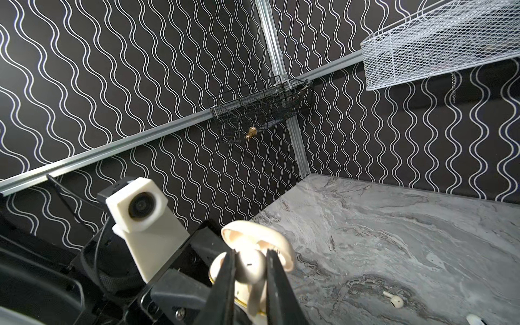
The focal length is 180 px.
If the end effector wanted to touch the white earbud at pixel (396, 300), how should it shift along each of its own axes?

Right by 0.247 meters; down by 0.249 meters; forward by 0.106 meters

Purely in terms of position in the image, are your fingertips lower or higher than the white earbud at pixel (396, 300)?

Higher

